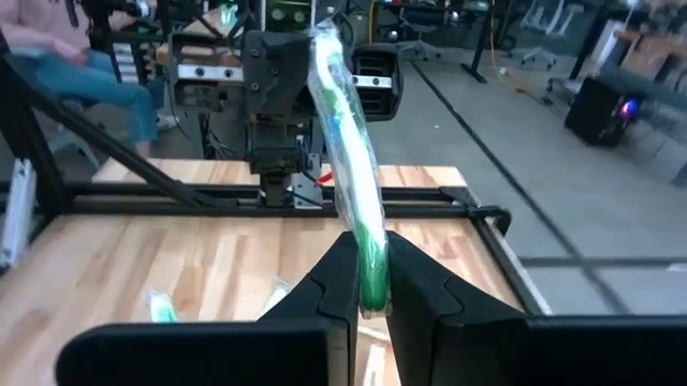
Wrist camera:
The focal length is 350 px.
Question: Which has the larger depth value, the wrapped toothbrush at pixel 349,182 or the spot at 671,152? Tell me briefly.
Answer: the spot at 671,152

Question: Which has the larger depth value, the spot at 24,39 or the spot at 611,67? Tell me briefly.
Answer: the spot at 611,67

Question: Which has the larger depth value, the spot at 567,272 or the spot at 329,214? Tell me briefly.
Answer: the spot at 567,272

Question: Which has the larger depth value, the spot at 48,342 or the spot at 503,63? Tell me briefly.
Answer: the spot at 503,63

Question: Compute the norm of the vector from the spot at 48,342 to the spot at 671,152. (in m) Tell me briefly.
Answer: ~3.63 metres

